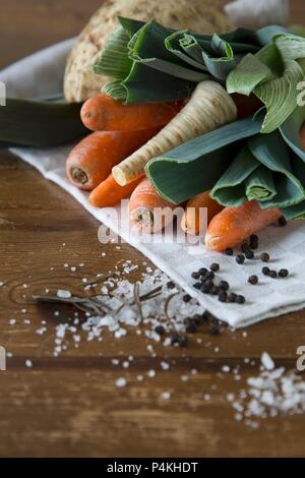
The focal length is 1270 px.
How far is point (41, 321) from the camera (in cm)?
90.0
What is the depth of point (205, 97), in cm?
101.1
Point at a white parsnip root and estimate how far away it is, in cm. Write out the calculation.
Pixel: (182, 128)
Endpoints: (115, 179), (227, 94)
Size in the image = sqrt((227 - 115)**2 + (179 - 94)**2) = 141 px
True size ~ 11.1 cm
Depth = focal length * true size / size in the image = 1270 * 11.1 / 141 = 100.0 cm
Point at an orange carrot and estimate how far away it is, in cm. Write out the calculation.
Pixel: (126, 115)
Endpoints: (81, 115), (178, 112)
Size in the image = sqrt((178 - 81)**2 + (115 - 112)**2) = 97 px
True size ~ 7.8 cm
Depth = focal length * true size / size in the image = 1270 * 7.8 / 97 = 102.1 cm
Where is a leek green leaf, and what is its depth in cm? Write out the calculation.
Pixel: (198, 161)
Endpoints: (157, 189), (260, 118)
Size in the image = sqrt((260 - 157)**2 + (189 - 118)**2) = 125 px
True size ~ 9.7 cm
Depth = focal length * true size / size in the image = 1270 * 9.7 / 125 = 98.6 cm
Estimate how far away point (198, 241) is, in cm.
98.7
